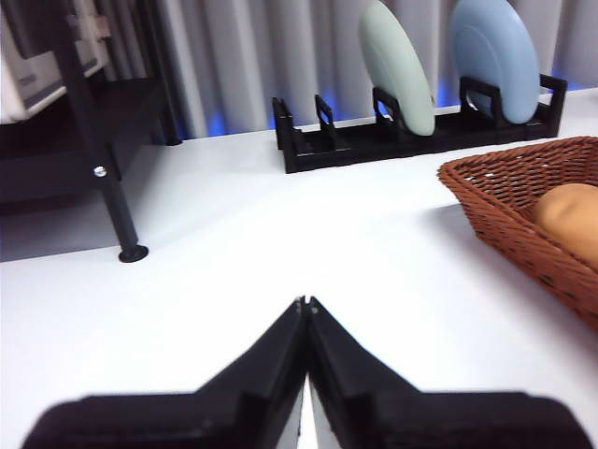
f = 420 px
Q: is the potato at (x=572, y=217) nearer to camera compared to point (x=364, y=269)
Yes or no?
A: Yes
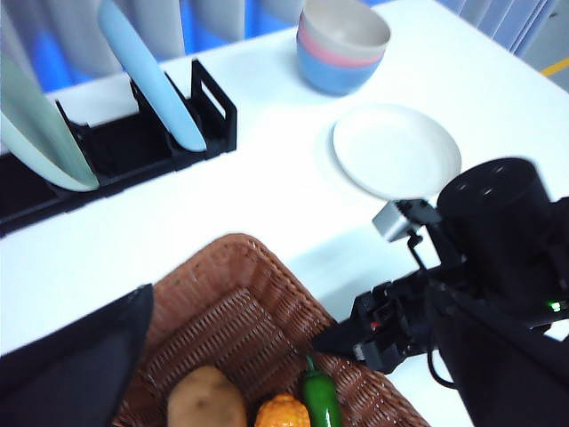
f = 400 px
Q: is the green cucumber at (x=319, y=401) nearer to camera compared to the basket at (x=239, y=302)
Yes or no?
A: Yes
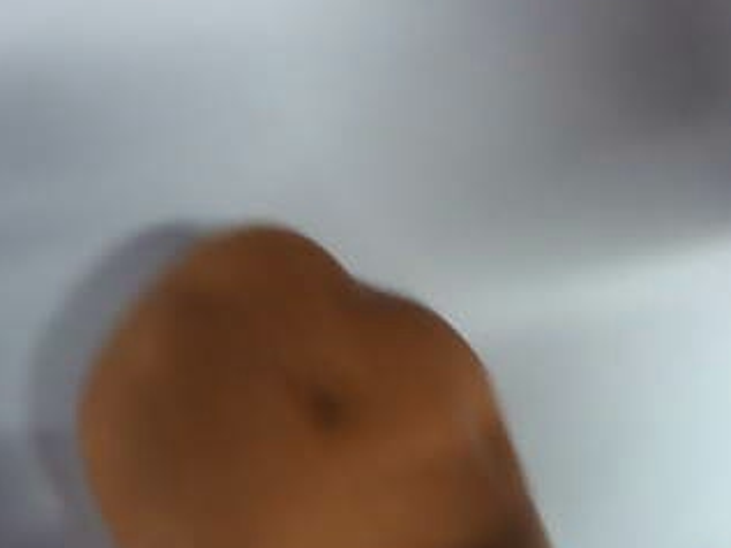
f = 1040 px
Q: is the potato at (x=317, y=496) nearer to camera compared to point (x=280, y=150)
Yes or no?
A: Yes
